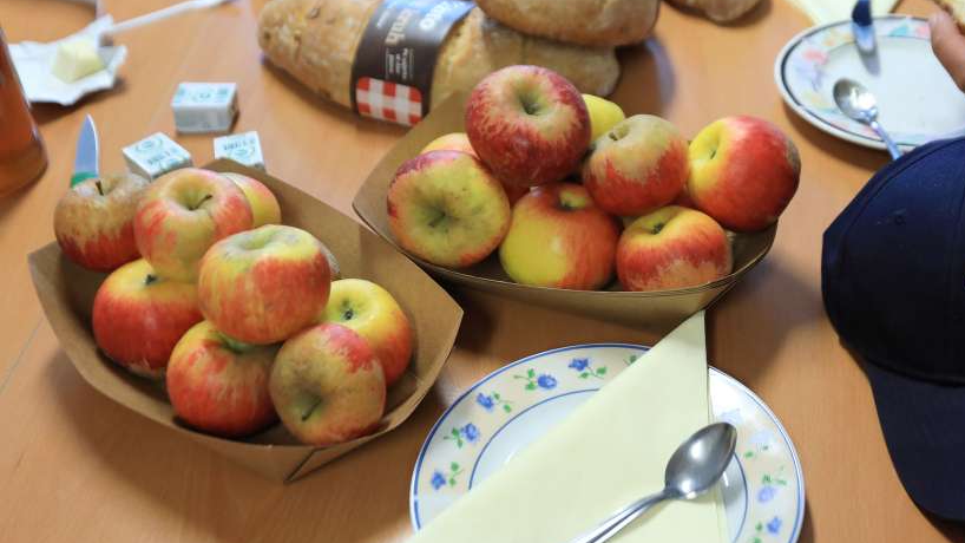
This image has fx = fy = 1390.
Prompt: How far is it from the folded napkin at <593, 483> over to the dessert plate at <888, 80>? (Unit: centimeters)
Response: 44.0

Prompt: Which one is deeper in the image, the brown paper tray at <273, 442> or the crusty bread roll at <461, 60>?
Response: crusty bread roll

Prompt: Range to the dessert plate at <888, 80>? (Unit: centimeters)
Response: 99.4

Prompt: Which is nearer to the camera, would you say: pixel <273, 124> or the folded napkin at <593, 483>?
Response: folded napkin at <593, 483>

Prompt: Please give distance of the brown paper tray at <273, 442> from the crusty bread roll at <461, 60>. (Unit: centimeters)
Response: 31.7

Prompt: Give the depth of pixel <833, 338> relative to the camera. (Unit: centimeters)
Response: 78.2

